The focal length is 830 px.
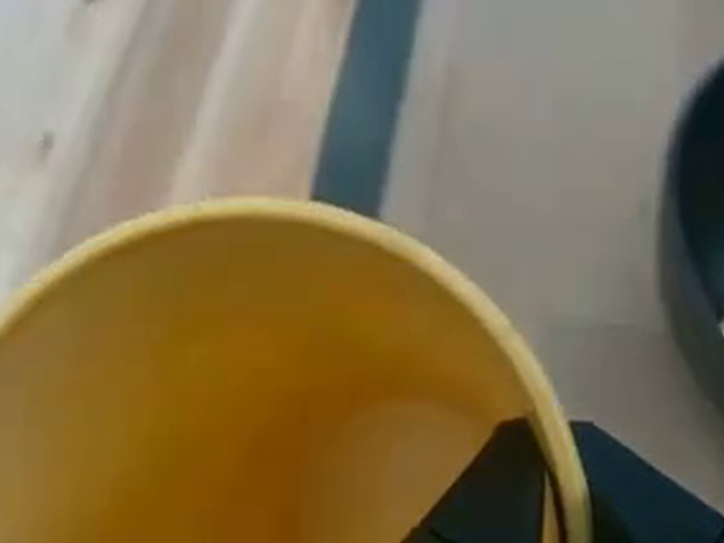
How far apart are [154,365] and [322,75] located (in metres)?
0.22

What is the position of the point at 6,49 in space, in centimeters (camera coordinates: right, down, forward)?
(-13.5, -8.5, 34.6)

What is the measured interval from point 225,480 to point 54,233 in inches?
7.09

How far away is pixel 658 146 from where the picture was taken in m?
0.31

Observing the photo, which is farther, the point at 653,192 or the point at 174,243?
the point at 653,192

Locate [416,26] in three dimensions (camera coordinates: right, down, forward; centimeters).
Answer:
(2.4, -10.0, 34.5)

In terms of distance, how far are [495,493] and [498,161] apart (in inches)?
9.51

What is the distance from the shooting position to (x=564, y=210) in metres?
0.30

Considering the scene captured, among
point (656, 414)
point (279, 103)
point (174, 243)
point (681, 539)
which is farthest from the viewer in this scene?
point (279, 103)

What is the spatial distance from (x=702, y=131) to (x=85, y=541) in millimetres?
195

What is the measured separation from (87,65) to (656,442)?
0.26 metres

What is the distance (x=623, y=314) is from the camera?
0.28 metres

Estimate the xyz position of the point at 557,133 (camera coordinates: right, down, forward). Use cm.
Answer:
(7.6, -5.3, 31.5)

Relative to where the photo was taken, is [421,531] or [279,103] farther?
[279,103]

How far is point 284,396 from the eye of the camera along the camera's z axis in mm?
149

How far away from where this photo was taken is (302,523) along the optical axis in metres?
0.16

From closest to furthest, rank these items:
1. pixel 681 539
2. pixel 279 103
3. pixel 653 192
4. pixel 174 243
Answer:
1. pixel 681 539
2. pixel 174 243
3. pixel 653 192
4. pixel 279 103

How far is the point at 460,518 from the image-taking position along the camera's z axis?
75 millimetres

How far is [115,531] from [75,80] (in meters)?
0.24

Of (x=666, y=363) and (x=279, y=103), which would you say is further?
(x=279, y=103)

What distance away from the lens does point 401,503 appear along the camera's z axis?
15.5 centimetres

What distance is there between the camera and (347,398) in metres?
0.15

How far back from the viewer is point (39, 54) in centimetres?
34.4
